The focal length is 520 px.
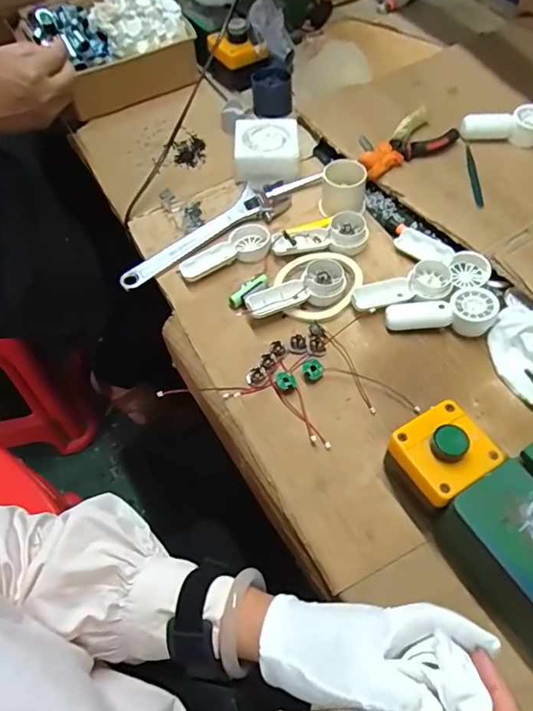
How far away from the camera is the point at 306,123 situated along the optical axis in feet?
2.449

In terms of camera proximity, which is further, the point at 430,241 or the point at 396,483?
the point at 430,241

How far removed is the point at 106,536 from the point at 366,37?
0.896 m

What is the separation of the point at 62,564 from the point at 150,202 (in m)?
0.462

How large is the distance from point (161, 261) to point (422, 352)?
0.308m

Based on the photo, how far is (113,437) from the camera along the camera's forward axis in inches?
49.46

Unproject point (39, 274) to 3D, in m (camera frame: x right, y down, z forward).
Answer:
(-0.347, -0.122, 0.815)

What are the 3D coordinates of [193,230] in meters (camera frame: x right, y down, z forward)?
(-0.087, -0.149, 0.640)

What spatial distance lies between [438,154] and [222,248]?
0.322 meters

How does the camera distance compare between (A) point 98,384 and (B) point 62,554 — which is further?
(A) point 98,384

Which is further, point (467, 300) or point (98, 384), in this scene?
point (98, 384)

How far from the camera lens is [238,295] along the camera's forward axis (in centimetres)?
57.2

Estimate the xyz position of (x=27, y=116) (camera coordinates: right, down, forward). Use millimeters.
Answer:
(-292, -292, 661)

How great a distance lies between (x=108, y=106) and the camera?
75.8 cm

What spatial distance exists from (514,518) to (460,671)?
5.26 inches

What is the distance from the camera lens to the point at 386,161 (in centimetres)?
67.4

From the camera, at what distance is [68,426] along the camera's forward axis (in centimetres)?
117.9

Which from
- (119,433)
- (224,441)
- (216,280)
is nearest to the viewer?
(224,441)

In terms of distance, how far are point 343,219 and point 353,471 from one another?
30.1 centimetres

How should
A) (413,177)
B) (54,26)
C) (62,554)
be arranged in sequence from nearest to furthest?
(62,554)
(413,177)
(54,26)

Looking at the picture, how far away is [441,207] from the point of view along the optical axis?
661 mm

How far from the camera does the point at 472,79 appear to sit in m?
0.820

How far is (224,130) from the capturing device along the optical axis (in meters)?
0.748
